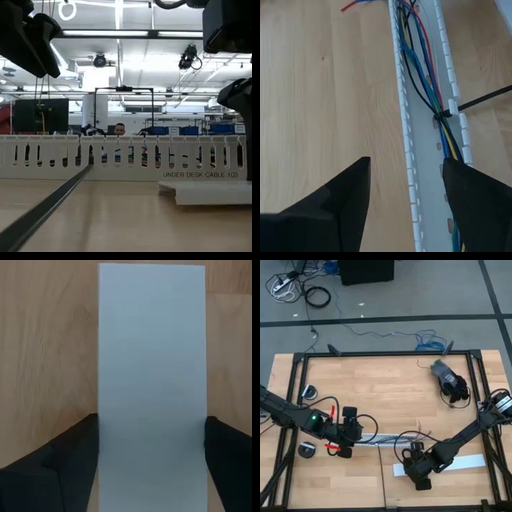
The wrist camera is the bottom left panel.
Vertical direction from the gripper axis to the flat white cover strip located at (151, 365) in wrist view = up
